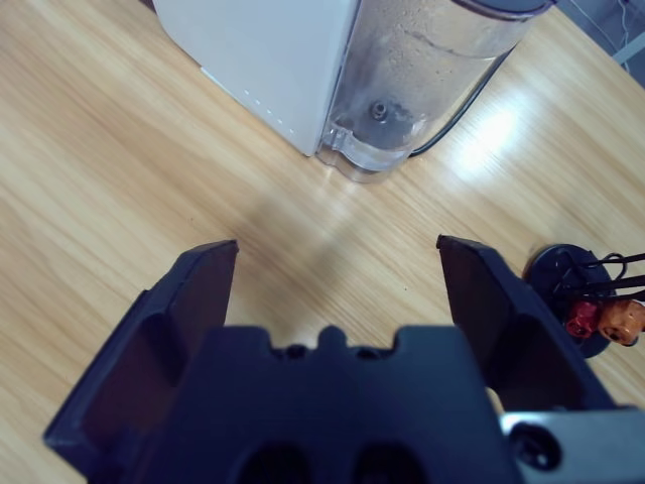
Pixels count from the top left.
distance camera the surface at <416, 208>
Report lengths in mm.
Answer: 282 mm
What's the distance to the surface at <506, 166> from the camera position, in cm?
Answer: 31.4 cm
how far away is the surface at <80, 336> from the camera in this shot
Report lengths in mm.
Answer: 206 mm
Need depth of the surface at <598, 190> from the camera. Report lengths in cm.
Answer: 33.5 cm
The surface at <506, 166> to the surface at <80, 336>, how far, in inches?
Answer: 15.9 in
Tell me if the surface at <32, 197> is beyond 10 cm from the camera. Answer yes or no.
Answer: yes
